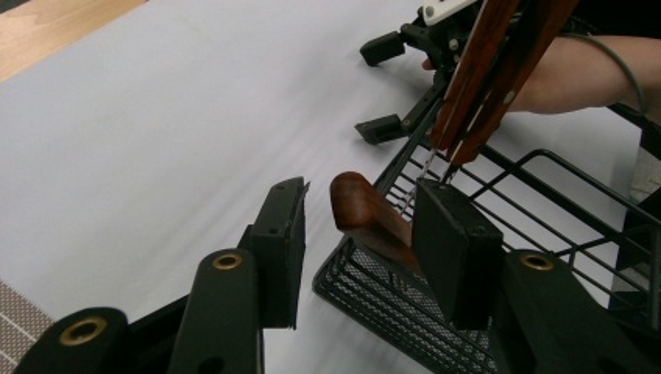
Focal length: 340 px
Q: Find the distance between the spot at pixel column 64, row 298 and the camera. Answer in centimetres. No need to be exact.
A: approximately 21 centimetres
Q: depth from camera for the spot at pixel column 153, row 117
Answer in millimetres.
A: approximately 268 millimetres
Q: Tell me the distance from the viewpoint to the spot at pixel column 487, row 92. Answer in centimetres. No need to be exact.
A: approximately 14 centimetres
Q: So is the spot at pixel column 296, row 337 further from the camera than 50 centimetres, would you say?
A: no
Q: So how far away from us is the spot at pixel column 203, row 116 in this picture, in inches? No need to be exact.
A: approximately 11 inches
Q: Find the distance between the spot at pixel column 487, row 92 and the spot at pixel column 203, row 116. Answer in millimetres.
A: approximately 221 millimetres
